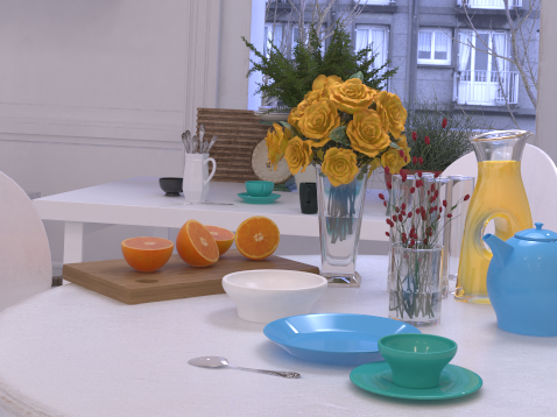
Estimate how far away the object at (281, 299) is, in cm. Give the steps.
Edge pixels: (221, 285), (327, 285)
Real span ~ 14.7 cm
Span in pixels = 327 - 221 = 106 px
Focal length ~ 1030 px
Depth = focal length * real span / span in pixels = 1030 * 14.7 / 106 = 142.8 cm
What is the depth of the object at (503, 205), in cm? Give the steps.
Edge pixels: (507, 130), (487, 302)
Real span ~ 27.2 cm
Span in pixels = sqrt((507 - 487)**2 + (302 - 130)**2) = 173 px
Depth = focal length * real span / span in pixels = 1030 * 27.2 / 173 = 161.9 cm
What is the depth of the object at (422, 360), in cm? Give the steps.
Edge pixels: (377, 345), (457, 345)
Real span ~ 8.8 cm
Span in pixels = 457 - 377 = 80 px
Depth = focal length * real span / span in pixels = 1030 * 8.8 / 80 = 113.3 cm
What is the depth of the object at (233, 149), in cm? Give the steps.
Edge pixels: (197, 122), (268, 123)
Real span ~ 22.9 cm
Span in pixels = sqrt((268 - 197)**2 + (123 - 122)**2) = 71 px
Depth = focal length * real span / span in pixels = 1030 * 22.9 / 71 = 332.2 cm
